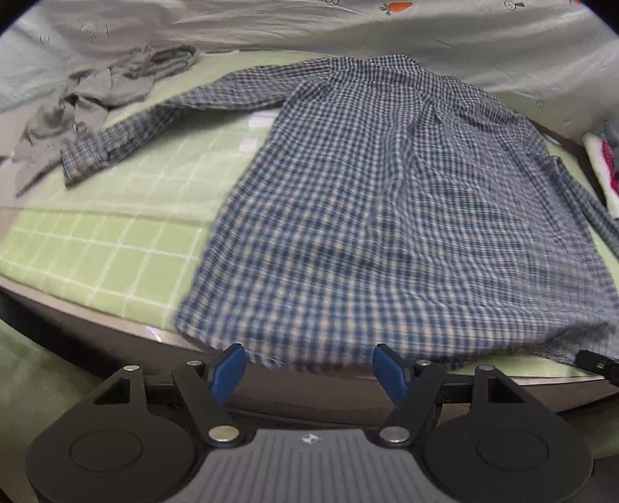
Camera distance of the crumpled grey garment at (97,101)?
The depth is 31.8 cm.
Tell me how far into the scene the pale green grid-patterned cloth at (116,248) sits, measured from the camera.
I'd estimate 21.5 cm.
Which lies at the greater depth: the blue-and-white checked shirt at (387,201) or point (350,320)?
That would be the blue-and-white checked shirt at (387,201).
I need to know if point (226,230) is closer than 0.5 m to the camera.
yes
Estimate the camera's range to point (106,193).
Around 24.8 cm.
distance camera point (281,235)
23.0 cm or so.
